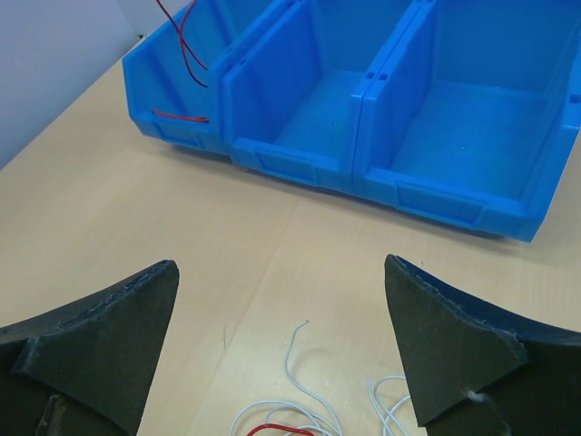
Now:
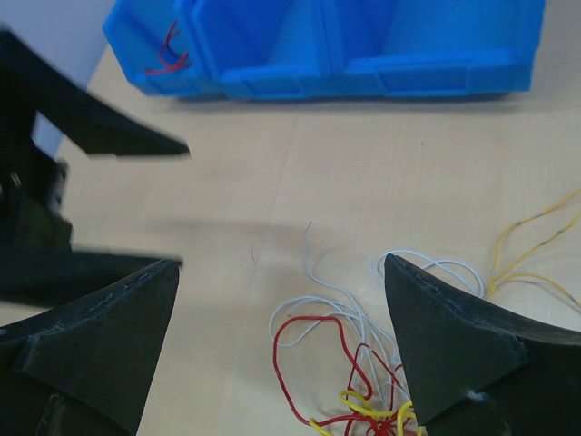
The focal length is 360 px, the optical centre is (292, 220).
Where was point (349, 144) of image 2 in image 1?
[350, 243]
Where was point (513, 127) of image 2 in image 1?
[509, 269]
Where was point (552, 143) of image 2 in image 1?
[543, 294]
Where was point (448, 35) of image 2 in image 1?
[454, 168]
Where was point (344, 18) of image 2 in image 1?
[377, 130]
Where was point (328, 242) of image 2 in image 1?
[313, 341]
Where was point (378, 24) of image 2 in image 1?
[395, 139]
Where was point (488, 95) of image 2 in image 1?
[488, 233]
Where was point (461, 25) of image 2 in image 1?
[467, 163]
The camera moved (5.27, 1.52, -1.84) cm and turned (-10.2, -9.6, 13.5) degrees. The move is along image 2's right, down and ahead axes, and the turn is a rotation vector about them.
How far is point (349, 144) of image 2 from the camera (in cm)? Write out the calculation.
Match in image 1: (350, 243)
Lens distortion: small
Corrected for the turn = (350, 243) rotated by (10.2, 9.6, -13.5) degrees = (411, 156)
Shift in x = 411 − 349 = 62 px
Pixels from centre = 411 − 292 = 119 px
Depth = (focal length × move right − pixels from centre × move ahead) ÷ shift = (360 × 5.27 − 119 × (-1.84)) ÷ 62 = (1897.2 − (-218.96)) ÷ 62 = 2116.16 ÷ 62 = 34.1 cm
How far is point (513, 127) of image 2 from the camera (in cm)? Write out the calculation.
Match in image 1: (509, 269)
Lens distortion: small
Corrected for the turn = (509, 269) rotated by (10.2, 9.6, -13.5) degrees = (601, 140)
Shift in x = 601 − 513 = 88 px
Pixels from centre = 601 − 292 = 309 px
Depth = (focal length × move right − pixels from centre × move ahead) ÷ shift = (360 × 5.27 − 309 × (-1.84)) ÷ 88 = (1897.2 − (-568.56)) ÷ 88 = 2465.76 ÷ 88 = 28.0 cm
